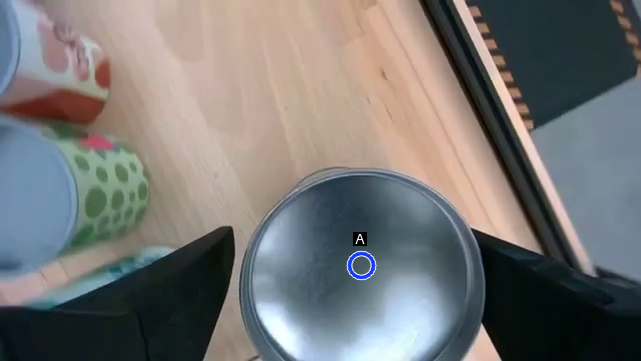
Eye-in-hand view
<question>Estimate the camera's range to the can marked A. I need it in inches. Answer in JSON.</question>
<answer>{"answer_in": 3.5}</answer>
